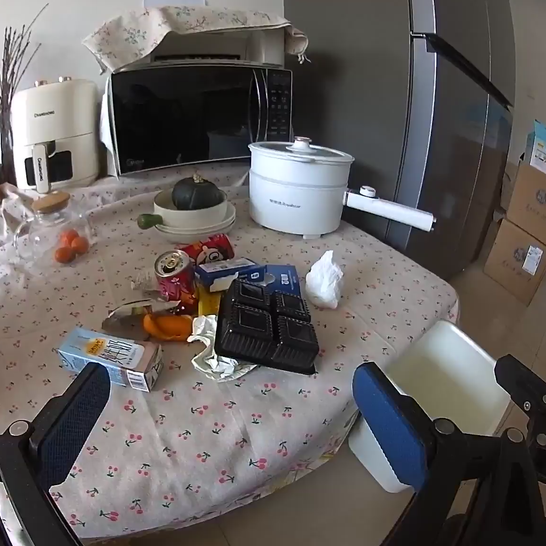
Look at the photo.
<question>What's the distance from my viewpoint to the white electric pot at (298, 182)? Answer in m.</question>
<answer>0.530 m</answer>
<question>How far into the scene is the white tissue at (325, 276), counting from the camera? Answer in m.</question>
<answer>0.394 m</answer>
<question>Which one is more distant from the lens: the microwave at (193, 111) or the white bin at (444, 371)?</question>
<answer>The microwave</answer>
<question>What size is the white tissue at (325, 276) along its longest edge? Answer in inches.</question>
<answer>3.2 in</answer>
